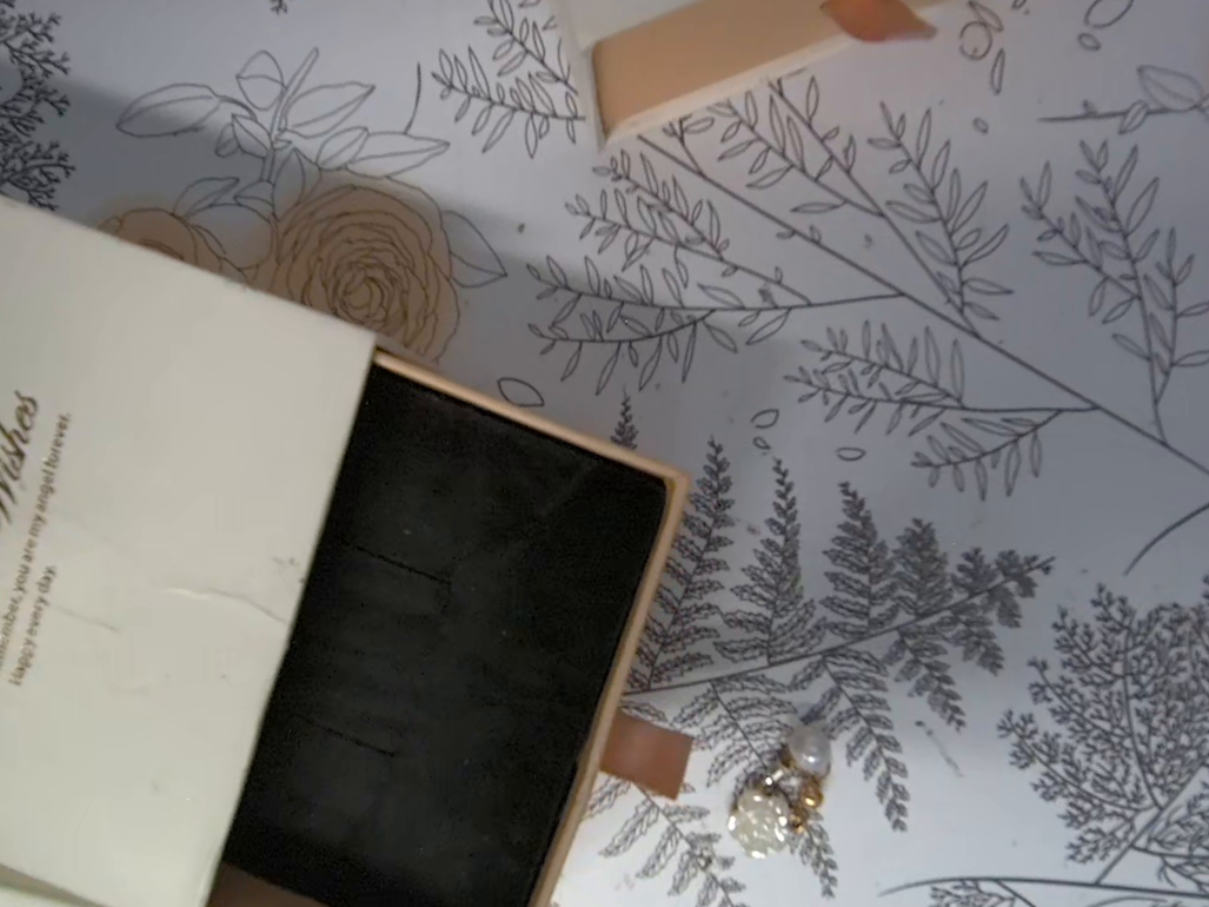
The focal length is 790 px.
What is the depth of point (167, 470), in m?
0.120
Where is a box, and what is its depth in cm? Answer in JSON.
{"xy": [236, 598], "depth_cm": 12.0}
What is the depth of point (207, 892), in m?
0.123
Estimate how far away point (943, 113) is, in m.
0.144
